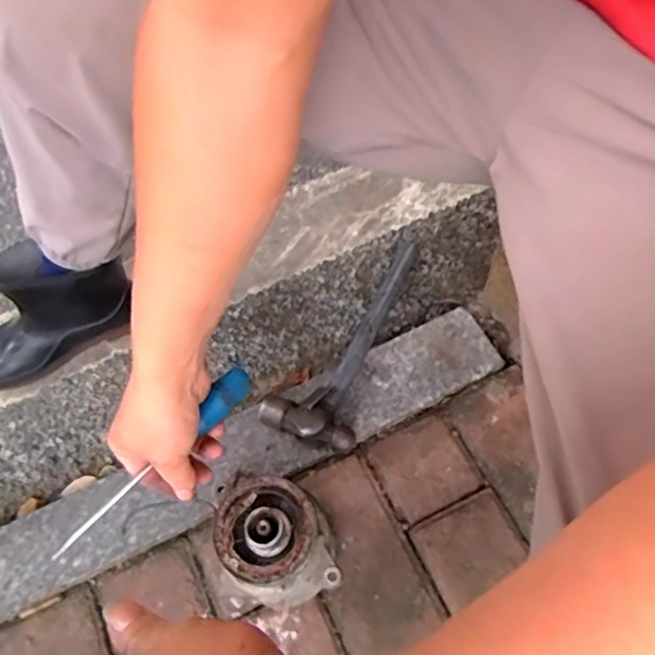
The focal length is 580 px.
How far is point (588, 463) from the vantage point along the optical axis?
10.25 inches

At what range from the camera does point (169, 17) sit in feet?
0.954

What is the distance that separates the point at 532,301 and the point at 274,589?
362 mm

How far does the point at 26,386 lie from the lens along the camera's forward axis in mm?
777

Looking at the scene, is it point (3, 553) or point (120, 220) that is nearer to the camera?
point (120, 220)

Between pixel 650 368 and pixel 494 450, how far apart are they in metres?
0.450

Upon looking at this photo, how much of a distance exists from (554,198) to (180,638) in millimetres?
292

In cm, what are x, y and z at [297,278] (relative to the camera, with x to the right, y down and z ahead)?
(-4.4, -7.2, 85.6)

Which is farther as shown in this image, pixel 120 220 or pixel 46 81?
pixel 120 220

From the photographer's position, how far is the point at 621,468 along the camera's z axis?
25.0cm

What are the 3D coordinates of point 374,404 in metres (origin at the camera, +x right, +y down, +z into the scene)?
(0.060, 0.098, 0.732)

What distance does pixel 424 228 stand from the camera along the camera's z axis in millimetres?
882

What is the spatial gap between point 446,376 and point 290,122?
47.1cm

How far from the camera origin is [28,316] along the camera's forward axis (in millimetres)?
723

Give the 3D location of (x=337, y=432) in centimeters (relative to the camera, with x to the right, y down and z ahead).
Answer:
(1.2, 12.1, 66.3)

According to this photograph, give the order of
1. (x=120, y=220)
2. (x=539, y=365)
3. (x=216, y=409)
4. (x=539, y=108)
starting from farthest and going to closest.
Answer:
(x=120, y=220)
(x=216, y=409)
(x=539, y=108)
(x=539, y=365)

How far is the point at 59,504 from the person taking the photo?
0.698m

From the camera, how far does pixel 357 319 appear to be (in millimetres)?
807

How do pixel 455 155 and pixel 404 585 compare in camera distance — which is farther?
pixel 404 585

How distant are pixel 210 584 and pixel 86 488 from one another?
197 millimetres

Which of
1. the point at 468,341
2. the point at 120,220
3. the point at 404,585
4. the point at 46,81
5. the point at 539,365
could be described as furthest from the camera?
the point at 468,341

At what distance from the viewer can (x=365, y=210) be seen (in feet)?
2.971

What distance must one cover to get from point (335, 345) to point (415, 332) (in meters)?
0.111
